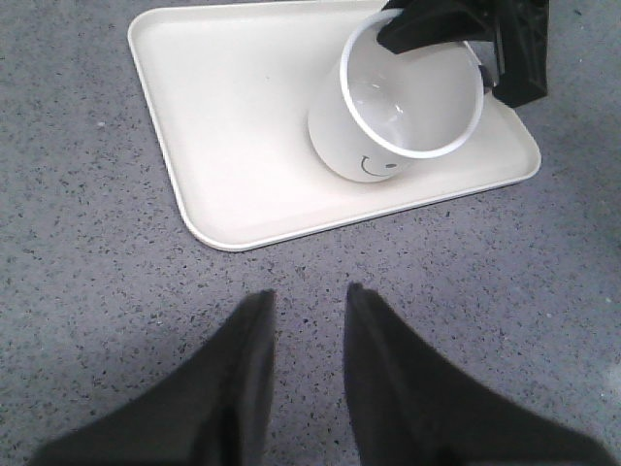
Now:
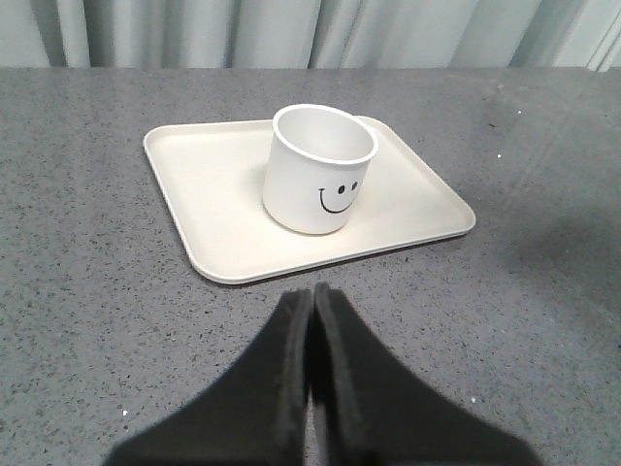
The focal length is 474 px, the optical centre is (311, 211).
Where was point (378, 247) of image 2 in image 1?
[417, 200]
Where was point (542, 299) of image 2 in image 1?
[603, 272]
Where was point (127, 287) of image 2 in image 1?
[105, 250]
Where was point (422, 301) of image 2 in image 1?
[460, 273]
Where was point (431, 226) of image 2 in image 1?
[483, 167]
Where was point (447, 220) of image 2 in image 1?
[504, 159]
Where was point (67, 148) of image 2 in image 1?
[31, 37]
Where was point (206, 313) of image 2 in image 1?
[199, 286]
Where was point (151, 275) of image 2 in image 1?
[135, 232]
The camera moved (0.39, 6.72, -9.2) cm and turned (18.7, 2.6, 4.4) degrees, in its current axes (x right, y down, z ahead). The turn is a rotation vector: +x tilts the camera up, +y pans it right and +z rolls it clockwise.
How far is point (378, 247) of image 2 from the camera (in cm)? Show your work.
In image 1: (417, 200)
Lens distortion: small
Without the rotation = (417, 200) rotated by (-18.7, -2.6, -4.4) degrees = (404, 351)
Shift in y = 351 - 247 = 104 px
Pixels from centre = 351 - 211 = 140 px
Depth = (focal length * move down - pixels from centre * move ahead) / shift = (474 * 6.72 - 140 * (-9.2)) / 104 = (3185.28 - (-1288)) / 104 = 4473.28 / 104 = 43.0 cm
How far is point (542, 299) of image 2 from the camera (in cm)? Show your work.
In image 1: (603, 272)
Lens distortion: small
Without the rotation = (603, 272) rotated by (-18.7, -2.6, -4.4) degrees = (609, 413)
Shift in y = 413 - 299 = 114 px
Pixels from centre = 413 - 211 = 202 px
Depth = (focal length * move down - pixels from centre * move ahead) / shift = (474 * 6.72 - 202 * (-9.2)) / 114 = (3185.28 - (-1858.4)) / 114 = 5043.68 / 114 = 44.2 cm
